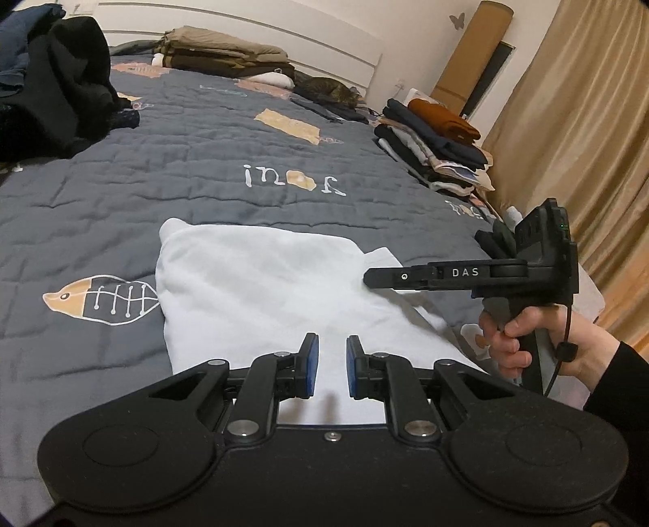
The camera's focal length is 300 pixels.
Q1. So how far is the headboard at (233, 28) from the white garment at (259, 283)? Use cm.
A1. 159.6 cm

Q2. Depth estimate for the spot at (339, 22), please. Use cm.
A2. 133.4 cm

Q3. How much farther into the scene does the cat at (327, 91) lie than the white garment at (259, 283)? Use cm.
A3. 109.7 cm

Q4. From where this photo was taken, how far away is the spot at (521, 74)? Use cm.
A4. 134.9 cm

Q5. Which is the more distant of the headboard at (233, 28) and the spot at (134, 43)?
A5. the headboard at (233, 28)

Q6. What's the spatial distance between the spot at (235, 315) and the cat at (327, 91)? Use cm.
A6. 144.4 cm

